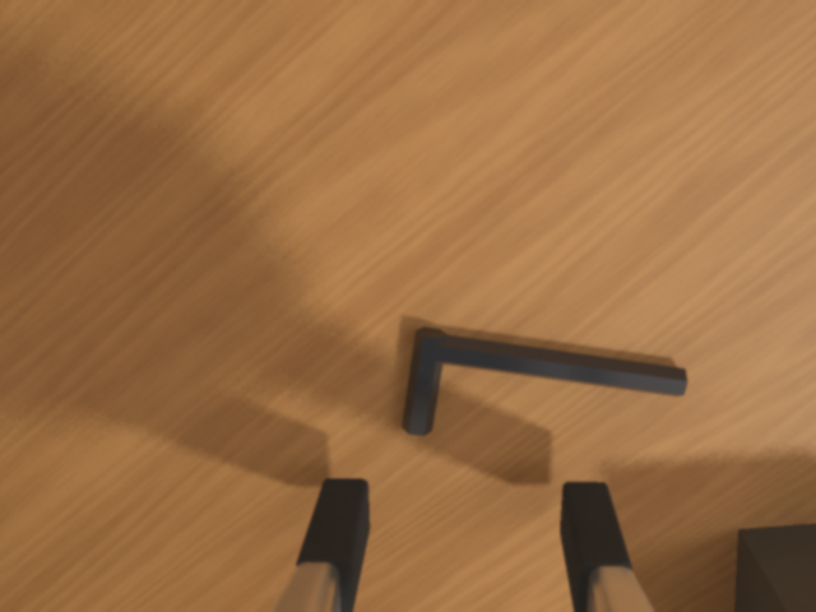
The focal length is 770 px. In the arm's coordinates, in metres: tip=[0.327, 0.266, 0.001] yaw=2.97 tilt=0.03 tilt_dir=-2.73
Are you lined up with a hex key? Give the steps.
Hex key: pixel (523, 364)
Going straight down, the gripper lands at: (464, 477)
Error right in the picture ≈ 0.012 m
Error up in the picture ≈ 0.030 m
Picture right, in the arm's axes = (cos(yaw), sin(yaw)) = (cos(2.97), sin(2.97)) = (-0.985, 0.171)
Picture up, in the arm's axes = (-sin(yaw), cos(yaw)) = (-0.171, -0.985)
Move = error right · picture right + error up · picture up = 0.012 · (-0.985, 0.171) + 0.030 · (-0.171, -0.985) = (-0.017, -0.027) m
New position = tip + move = (0.327, 0.266) + (-0.017, -0.027) = (0.310, 0.239) m
Length of the move = √((-0.017)² + (-0.027)²) = 0.032 m
Lined up (within 0.02 m)? 0.032 ≥ 0.02, so no
